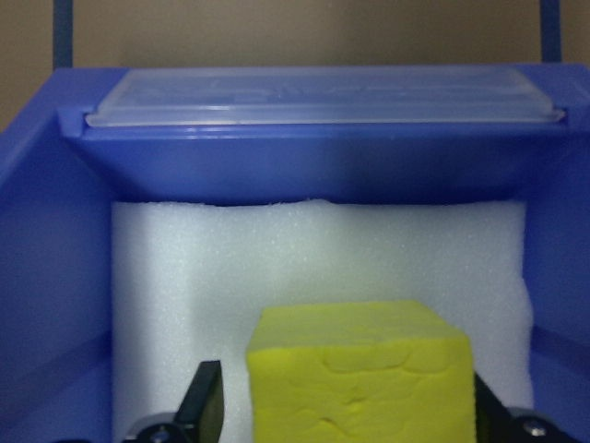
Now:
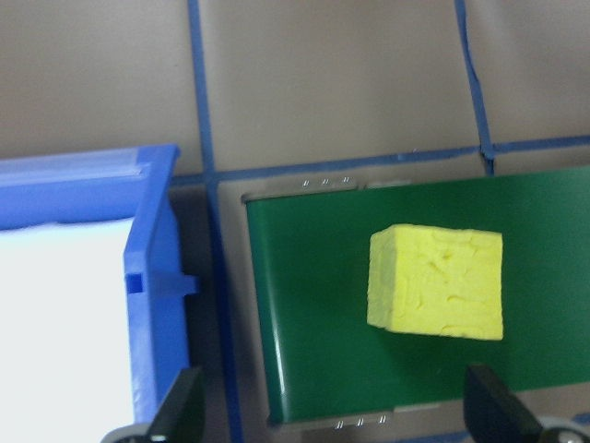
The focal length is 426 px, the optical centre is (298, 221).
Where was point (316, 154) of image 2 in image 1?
out of view
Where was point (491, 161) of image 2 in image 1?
out of view
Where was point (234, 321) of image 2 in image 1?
out of view
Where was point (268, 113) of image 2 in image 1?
out of view
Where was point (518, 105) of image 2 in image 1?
out of view
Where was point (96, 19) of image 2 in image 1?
out of view
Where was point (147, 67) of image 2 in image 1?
out of view
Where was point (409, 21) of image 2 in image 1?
out of view
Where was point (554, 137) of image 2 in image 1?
out of view
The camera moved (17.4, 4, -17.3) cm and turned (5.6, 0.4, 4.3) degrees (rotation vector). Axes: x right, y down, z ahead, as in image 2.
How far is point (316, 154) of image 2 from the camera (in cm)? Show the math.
Match in image 1: out of view, so can't triangulate
Estimated depth ≈ 37.6 cm
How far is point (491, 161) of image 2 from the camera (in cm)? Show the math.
Match in image 1: out of view, so can't triangulate
Estimated depth ≈ 37.4 cm
